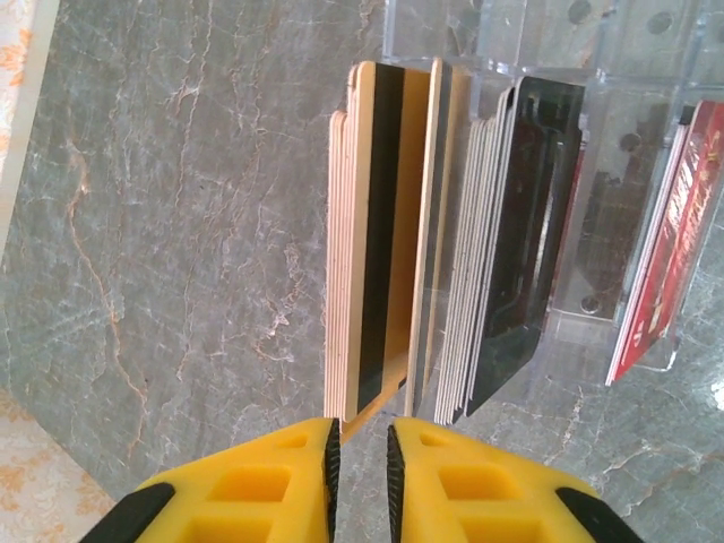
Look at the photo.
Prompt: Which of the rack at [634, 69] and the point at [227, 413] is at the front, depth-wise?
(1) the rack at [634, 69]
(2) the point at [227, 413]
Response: (1)

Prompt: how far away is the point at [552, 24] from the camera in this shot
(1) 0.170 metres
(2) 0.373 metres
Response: (1)

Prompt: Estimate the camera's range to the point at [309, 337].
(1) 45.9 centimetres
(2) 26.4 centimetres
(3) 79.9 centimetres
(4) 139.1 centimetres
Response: (2)

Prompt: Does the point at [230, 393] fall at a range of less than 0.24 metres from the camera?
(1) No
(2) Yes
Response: (1)

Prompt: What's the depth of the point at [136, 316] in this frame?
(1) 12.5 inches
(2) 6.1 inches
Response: (1)

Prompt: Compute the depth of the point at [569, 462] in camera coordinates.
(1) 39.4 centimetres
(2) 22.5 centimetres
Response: (2)

